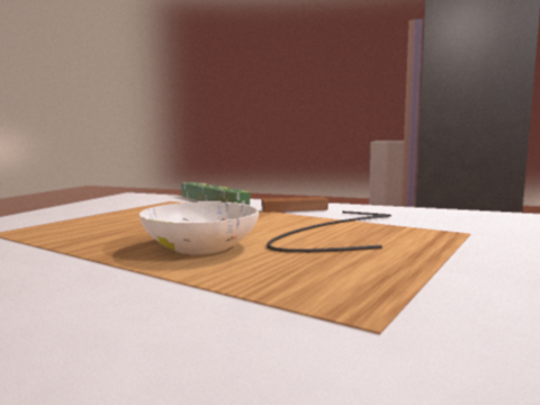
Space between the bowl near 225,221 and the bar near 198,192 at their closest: 15.4 cm
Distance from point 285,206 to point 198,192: 17.0 cm
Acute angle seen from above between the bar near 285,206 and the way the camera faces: 80 deg
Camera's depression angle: 9 deg
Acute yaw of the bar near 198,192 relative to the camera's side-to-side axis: 52 deg
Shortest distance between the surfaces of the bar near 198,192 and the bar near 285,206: 2.0 cm
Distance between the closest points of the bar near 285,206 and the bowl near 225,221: 13.8 cm
